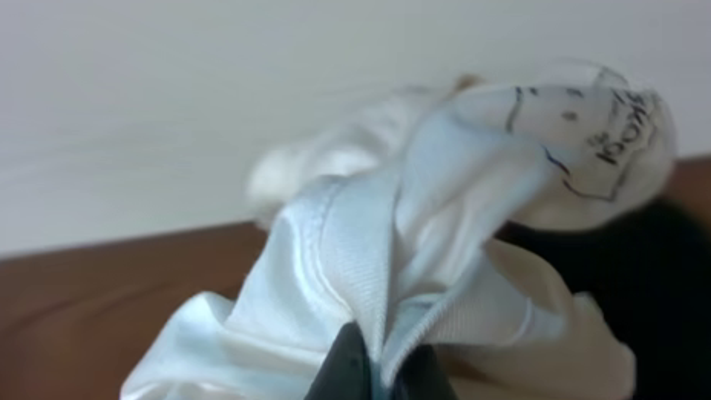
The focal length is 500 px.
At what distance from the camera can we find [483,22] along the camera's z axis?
38.1 cm

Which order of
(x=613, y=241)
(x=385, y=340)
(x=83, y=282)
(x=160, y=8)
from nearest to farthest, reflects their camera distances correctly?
(x=385, y=340) < (x=160, y=8) < (x=613, y=241) < (x=83, y=282)

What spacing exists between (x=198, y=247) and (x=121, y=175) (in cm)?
11.1

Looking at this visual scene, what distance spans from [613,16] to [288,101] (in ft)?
0.913

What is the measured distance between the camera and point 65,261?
0.586 metres

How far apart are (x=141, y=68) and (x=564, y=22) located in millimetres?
344

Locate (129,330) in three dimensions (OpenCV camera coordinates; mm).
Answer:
(-223, 129, 510)

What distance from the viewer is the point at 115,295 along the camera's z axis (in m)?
0.541

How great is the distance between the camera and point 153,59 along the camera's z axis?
1.323 feet

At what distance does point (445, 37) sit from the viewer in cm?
39.2

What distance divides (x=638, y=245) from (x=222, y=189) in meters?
0.405

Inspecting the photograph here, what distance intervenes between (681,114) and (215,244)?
497 mm

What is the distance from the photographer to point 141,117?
45.0cm

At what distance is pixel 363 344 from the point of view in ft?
0.269

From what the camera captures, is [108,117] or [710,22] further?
[108,117]

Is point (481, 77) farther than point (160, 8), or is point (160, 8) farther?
point (481, 77)

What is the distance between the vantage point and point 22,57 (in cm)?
40.0

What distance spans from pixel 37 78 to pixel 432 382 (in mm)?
456

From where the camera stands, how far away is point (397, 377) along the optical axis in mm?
71

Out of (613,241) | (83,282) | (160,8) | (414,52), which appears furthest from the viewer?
(83,282)

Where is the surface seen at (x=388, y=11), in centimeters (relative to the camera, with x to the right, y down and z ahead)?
(2.6, -14.4, 37.4)

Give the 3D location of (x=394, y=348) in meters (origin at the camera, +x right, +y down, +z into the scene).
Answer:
(0.006, 0.024, 0.080)

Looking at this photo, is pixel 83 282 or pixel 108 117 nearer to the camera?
pixel 108 117
